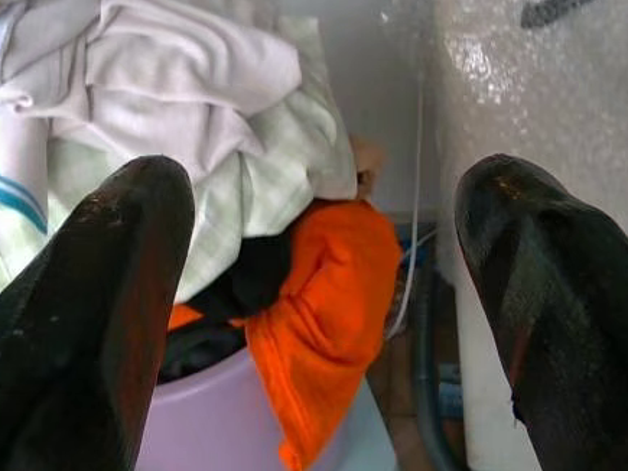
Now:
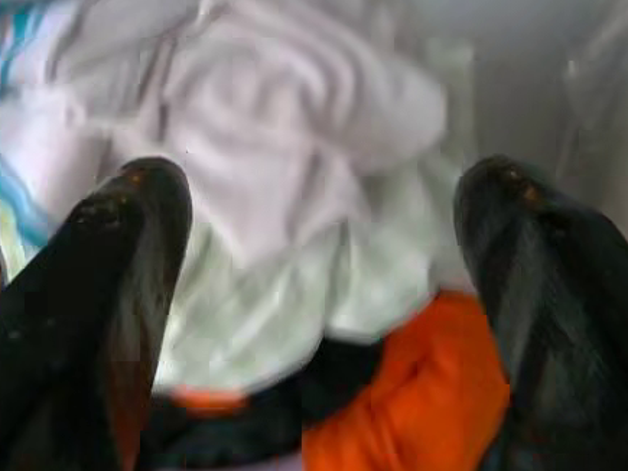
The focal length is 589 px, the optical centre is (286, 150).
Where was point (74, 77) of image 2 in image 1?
[17, 77]
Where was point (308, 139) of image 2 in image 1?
[201, 97]
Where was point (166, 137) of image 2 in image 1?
[95, 111]
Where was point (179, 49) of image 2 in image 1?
[91, 46]
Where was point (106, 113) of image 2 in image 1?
[46, 101]
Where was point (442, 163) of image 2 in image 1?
[303, 101]
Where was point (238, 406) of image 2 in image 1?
[190, 310]
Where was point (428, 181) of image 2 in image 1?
[295, 113]
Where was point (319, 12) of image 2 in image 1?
[191, 4]
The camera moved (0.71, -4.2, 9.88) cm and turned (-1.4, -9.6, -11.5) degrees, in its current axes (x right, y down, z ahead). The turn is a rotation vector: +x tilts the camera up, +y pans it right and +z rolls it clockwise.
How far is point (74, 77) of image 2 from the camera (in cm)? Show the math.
Same point in image 1: (17, 77)
Lens distortion: small
Corrected for the turn = (17, 77) rotated by (1.4, 9.6, 11.5) degrees = (147, 27)
Shift in x = 147 - 74 = 73 px
Pixels from centre = 147 - 286 = -139 px
Depth = (focal length × move right - pixels from centre × move ahead) / shift = (589 × 0.71 - (-139) × 9.88) / 73 = (418.19 - (-1373.32)) / 73 = 1791.51 / 73 = 24.5 cm
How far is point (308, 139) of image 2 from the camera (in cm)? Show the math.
Same point in image 1: (201, 97)
Lens distortion: small
Corrected for the turn = (201, 97) rotated by (1.4, 9.6, 11.5) degrees = (313, 77)
Shift in y = 77 - 139 = -62 px
Pixels from centre = 77 - 150 = -73 px
Depth = (focal length × move down - pixels from centre × move ahead) / shift = (589 × (-4.2) - (-73) × 9.88) / (-62) = (-2473.8 - (-721.24)) / (-62) = -1752.56 / (-62) = 28.3 cm
